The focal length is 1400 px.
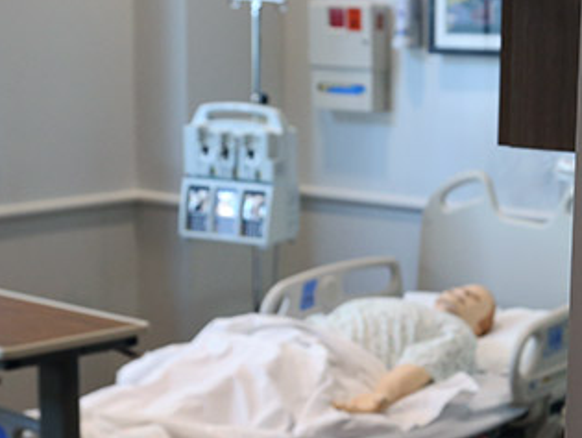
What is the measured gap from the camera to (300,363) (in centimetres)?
375

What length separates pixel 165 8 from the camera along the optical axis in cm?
539

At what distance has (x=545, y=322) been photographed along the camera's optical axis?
12.5ft

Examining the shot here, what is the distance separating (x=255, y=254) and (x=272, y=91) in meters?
0.79

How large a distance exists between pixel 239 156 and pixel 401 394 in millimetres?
1308

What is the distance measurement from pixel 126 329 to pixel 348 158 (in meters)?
2.56

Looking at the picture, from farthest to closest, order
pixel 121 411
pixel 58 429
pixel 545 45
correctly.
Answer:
pixel 121 411 → pixel 58 429 → pixel 545 45

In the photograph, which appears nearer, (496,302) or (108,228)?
(496,302)

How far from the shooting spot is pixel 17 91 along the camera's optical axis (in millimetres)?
5133

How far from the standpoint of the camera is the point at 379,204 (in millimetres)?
5277

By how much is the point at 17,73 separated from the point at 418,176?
150cm

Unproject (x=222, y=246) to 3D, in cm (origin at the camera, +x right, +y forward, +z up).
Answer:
(-27, 552, -11)

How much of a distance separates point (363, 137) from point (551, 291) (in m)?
1.13

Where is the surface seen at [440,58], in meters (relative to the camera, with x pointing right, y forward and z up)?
(0.54, 5.06, 0.58)

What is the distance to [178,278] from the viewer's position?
18.0 feet

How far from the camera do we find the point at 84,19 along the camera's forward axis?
5.34 meters

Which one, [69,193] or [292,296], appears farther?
[69,193]

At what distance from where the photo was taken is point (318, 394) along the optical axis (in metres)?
3.62

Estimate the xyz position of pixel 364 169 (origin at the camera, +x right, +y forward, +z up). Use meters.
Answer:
(0.28, 5.33, 0.19)

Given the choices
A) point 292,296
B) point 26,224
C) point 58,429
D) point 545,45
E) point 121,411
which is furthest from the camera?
point 26,224

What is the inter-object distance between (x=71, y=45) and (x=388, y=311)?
6.08 ft

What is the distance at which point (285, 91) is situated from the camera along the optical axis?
558cm

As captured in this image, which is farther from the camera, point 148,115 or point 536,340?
point 148,115
